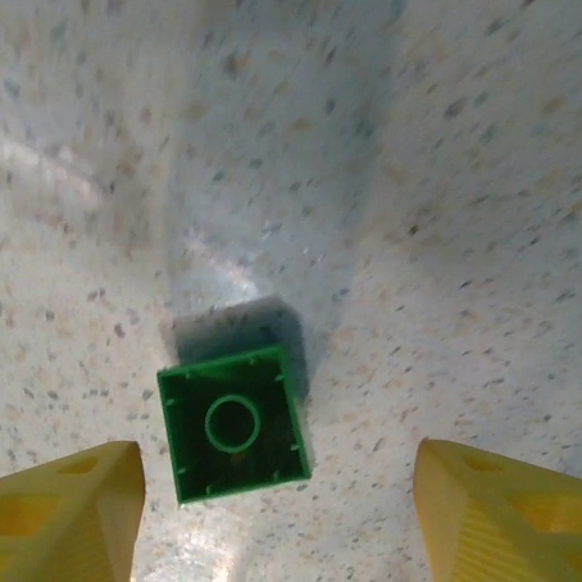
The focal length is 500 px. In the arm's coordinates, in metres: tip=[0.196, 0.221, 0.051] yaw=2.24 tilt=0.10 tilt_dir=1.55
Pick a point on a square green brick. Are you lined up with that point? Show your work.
Square green brick: pixel (231, 415)
Where the gripper would land: (267, 359)
Error right in the picture ≈ -0.010 m
Error up in the picture ≈ -0.014 m
Picture right, in the arm's axes = (cos(yaw), sin(yaw)) = (cos(2.24), sin(2.24)) = (-0.620, 0.784)
Picture up, in the arm's axes = (-sin(yaw), cos(yaw)) = (-0.784, -0.620)
Move = error right · picture right + error up · picture up = -0.010 · (-0.620, 0.784) + (-0.014) · (-0.784, -0.620) = (0.017, 0.001) m
New position = tip + move = (0.196, 0.221) + (0.017, 0.001) = (0.213, 0.222) m
Length of the move = √(0.017² + 0.001²) = 0.017 m
Lined up (within 0.02 m)? 0.017 < 0.02, so yes
